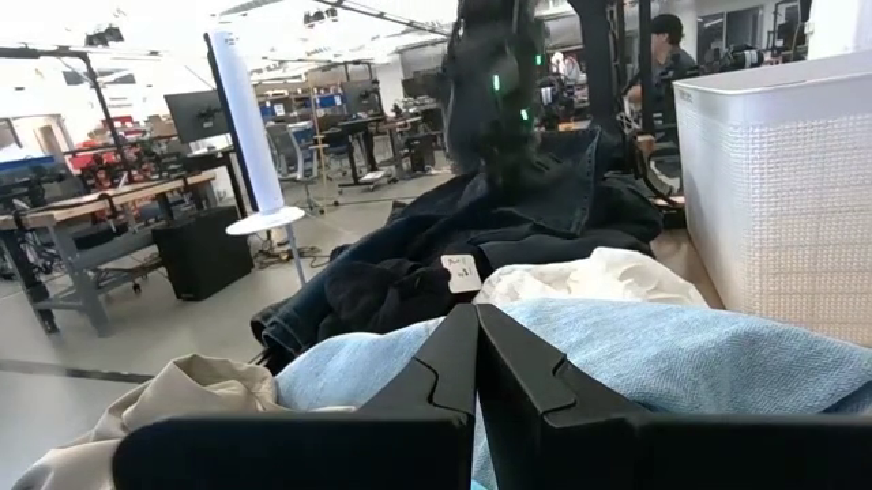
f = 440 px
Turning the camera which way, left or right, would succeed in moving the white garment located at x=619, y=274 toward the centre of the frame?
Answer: right
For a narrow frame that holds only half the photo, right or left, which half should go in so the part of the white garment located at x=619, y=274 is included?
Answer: right
